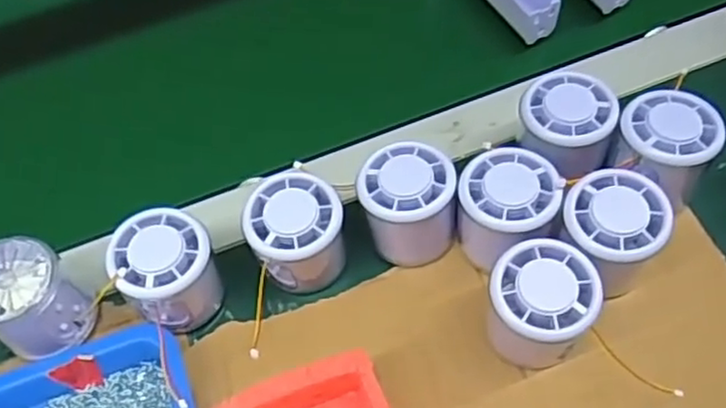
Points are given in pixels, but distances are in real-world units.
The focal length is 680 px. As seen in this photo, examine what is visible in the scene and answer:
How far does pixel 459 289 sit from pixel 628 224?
0.344 feet

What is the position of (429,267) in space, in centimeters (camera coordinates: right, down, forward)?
(4.2, 4.0, 42.0)

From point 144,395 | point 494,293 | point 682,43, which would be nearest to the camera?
point 494,293

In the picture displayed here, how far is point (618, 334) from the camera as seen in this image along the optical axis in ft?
1.31

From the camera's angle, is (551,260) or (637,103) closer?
(551,260)

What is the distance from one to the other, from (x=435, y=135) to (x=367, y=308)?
5.44 inches

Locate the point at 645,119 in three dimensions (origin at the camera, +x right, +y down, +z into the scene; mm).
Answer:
(165, -49, 397)

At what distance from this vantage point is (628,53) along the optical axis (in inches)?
20.61

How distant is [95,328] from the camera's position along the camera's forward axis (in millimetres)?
428

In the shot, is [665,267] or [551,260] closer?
[551,260]

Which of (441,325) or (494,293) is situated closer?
(494,293)

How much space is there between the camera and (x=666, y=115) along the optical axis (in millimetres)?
397

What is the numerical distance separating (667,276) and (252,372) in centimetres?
25.8

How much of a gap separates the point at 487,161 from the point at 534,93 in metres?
0.06

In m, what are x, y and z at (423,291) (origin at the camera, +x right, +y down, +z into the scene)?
(0.037, 0.054, 0.413)

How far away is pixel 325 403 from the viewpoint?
1.224ft

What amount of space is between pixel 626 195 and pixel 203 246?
23.7 cm

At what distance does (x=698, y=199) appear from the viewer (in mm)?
447

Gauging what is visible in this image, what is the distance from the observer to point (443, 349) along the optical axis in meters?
0.40

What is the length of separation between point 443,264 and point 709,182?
18.9cm

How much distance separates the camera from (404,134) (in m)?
0.48

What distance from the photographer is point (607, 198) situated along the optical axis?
14.64 inches

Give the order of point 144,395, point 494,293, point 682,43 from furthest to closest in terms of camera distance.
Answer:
1. point 682,43
2. point 144,395
3. point 494,293
